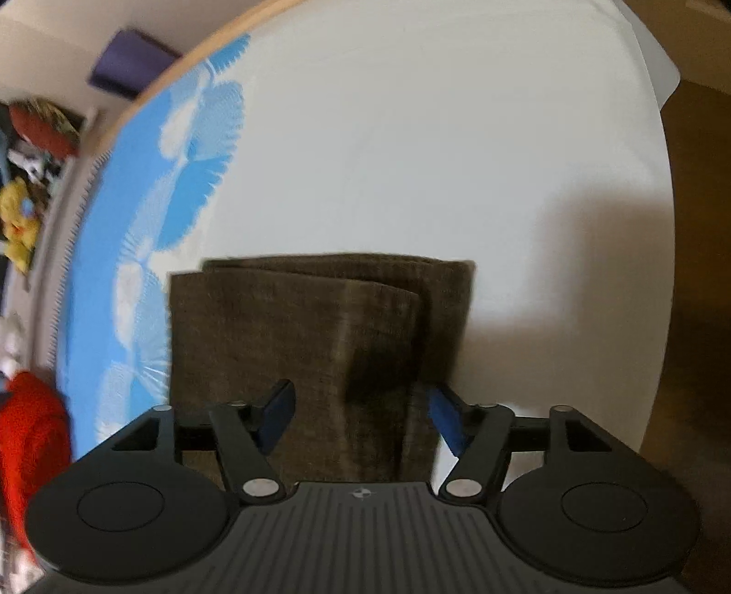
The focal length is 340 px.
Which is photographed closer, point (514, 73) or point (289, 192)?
point (514, 73)

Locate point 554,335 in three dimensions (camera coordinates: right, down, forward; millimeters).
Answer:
(89, 18, 144)

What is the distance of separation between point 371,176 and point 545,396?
0.168 meters

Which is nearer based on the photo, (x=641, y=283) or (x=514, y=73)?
(x=641, y=283)

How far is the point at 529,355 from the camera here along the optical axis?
149 mm

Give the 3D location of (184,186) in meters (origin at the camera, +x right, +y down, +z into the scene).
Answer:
(-0.229, -0.142, 0.377)

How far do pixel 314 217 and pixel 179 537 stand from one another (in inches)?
8.67

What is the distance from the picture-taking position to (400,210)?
20.1 centimetres

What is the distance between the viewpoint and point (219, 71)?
0.402m

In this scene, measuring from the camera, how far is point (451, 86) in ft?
0.641

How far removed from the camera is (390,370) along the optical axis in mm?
166

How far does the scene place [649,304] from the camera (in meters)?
0.120

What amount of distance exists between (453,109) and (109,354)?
597mm

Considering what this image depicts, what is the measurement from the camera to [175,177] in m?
0.402

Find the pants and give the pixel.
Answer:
(298, 330)

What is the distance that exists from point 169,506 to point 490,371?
14.8 cm

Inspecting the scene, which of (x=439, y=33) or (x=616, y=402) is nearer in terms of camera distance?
(x=616, y=402)

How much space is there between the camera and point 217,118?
0.366m
